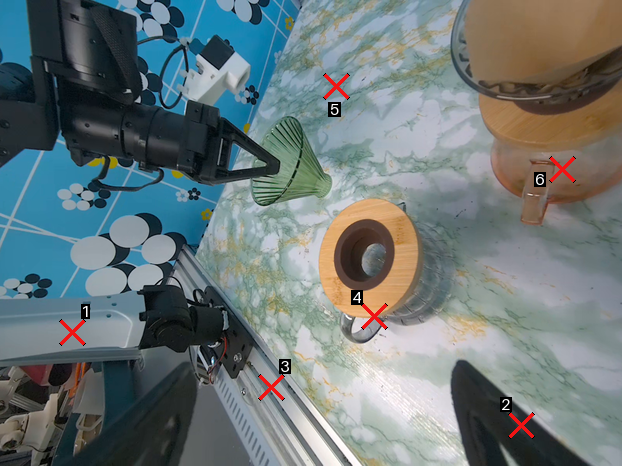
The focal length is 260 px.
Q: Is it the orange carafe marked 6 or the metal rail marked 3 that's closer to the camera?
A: orange carafe
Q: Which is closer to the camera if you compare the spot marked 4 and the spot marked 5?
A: spot marked 4
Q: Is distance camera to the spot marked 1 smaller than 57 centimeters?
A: yes
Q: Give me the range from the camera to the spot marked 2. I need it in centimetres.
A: 6.5
